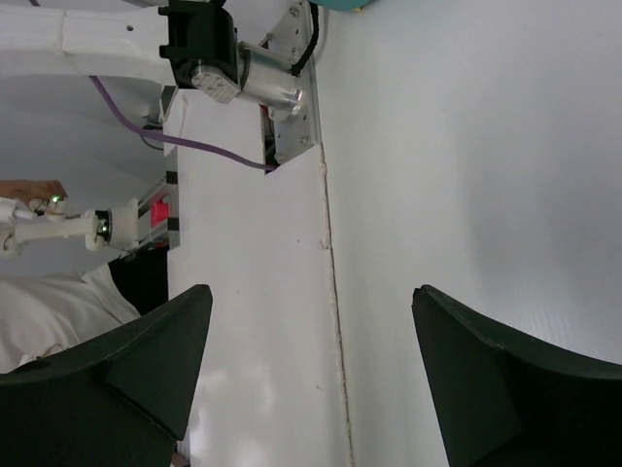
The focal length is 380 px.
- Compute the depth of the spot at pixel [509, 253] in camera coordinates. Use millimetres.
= 282
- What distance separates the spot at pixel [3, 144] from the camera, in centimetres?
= 128.9
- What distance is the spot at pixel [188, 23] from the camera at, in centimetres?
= 38.6
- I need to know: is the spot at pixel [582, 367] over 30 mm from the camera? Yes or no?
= yes
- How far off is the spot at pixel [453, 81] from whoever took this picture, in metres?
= 0.321
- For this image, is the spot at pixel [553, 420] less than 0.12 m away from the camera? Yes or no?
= yes
